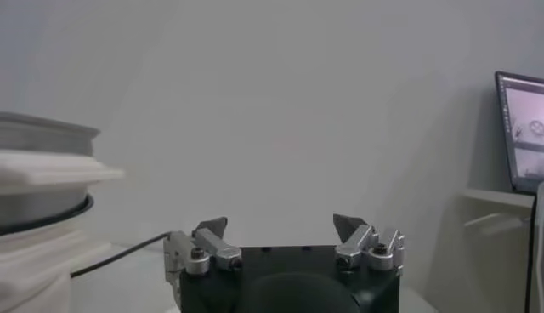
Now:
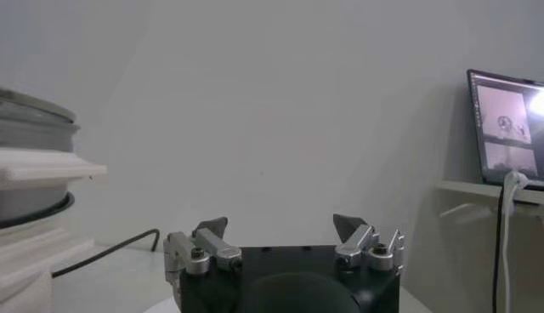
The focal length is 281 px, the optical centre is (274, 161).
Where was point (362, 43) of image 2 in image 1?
[383, 46]
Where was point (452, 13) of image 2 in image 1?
[479, 13]
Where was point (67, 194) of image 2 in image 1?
[87, 197]
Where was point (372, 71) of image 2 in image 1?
[393, 74]
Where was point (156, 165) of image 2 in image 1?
[174, 168]
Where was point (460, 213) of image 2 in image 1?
[486, 223]
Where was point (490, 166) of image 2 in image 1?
[520, 174]
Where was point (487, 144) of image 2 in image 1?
[517, 150]
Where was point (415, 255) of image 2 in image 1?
[437, 266]
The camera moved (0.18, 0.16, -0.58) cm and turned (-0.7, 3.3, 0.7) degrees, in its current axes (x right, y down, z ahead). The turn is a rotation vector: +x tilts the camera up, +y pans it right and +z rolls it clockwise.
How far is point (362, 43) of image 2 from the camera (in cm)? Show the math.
In image 1: (383, 46)
Lens distortion: small
Corrected for the turn = (383, 46) rotated by (0.7, -3.3, -0.7) degrees = (364, 43)
Shift in x = 364 - 362 = 2 px, too small to triangulate
Depth ≈ 58.2 cm
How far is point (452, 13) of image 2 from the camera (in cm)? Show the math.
In image 1: (479, 13)
Lens distortion: small
Corrected for the turn = (479, 13) rotated by (0.7, -3.3, -0.7) degrees = (455, 12)
Shift in x = 455 - 452 = 3 px, too small to triangulate
Depth ≈ 60.9 cm
